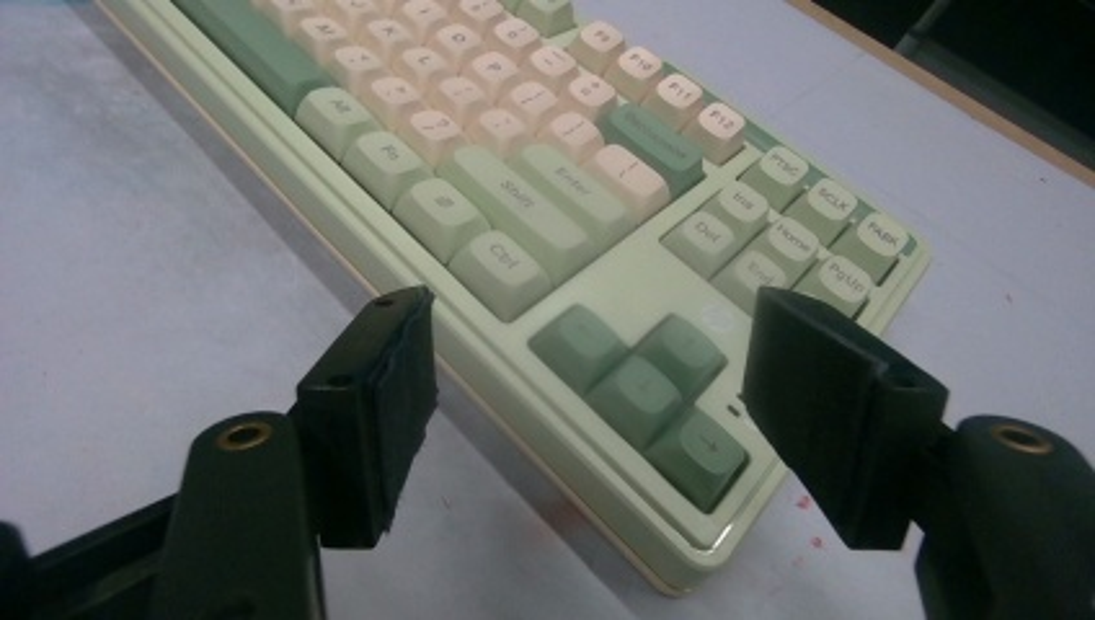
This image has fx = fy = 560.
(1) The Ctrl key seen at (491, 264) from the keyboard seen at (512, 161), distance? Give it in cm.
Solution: approximately 4.4 cm
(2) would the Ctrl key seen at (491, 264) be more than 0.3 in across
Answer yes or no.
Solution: yes
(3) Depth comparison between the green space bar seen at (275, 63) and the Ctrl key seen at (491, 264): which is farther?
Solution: the green space bar
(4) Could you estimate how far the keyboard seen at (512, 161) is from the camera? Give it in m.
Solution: approximately 0.172 m
